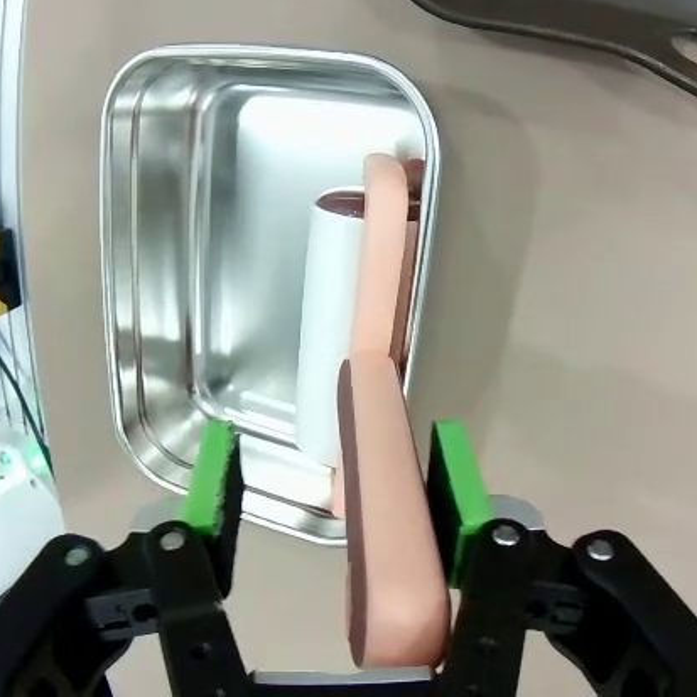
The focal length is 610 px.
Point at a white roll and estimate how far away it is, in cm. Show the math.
Location: (331, 287)
Edges: (314, 460), (339, 189)
Size in pixels = √((339 − 314)² + (460 − 189)²) = 272 px
Actual size ≈ 10.3 cm
Depth = focal length × actual size / size in pixels = 610 × 10.3 / 272 = 23.1 cm
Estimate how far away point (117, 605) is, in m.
0.092
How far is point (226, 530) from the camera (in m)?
0.113
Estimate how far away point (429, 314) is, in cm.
25.0
